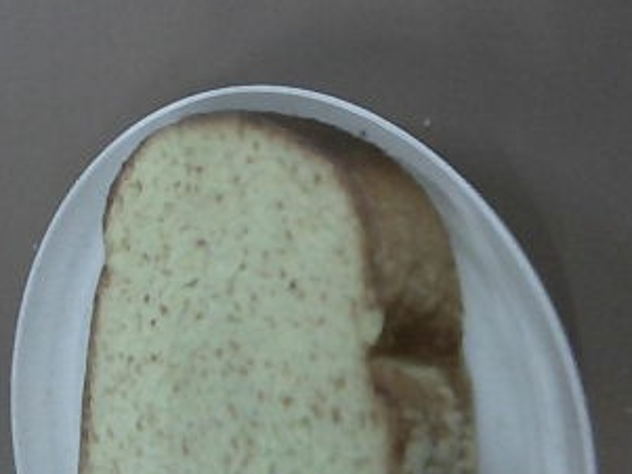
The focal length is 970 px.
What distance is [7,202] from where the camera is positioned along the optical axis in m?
0.383

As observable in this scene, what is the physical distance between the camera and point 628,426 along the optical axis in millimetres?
252

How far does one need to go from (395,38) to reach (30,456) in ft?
0.621

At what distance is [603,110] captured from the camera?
0.251 meters

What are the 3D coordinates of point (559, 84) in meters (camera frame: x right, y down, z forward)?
(0.064, -0.040, 0.257)

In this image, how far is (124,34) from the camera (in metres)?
0.344

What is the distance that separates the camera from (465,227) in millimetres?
265

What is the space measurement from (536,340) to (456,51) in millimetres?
82

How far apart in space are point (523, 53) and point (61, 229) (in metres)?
0.164

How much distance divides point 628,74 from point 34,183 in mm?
229

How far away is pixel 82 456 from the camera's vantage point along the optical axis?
11.35 inches

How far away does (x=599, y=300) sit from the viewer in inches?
10.02

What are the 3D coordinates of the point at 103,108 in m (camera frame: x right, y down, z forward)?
(-0.078, -0.047, 0.351)

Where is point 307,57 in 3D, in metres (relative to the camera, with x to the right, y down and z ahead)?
(-0.003, -0.056, 0.301)

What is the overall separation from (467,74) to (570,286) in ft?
0.210

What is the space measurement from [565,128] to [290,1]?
9.9cm

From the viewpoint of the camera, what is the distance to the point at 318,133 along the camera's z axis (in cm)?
24.3

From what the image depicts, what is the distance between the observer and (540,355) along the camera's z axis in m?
0.258
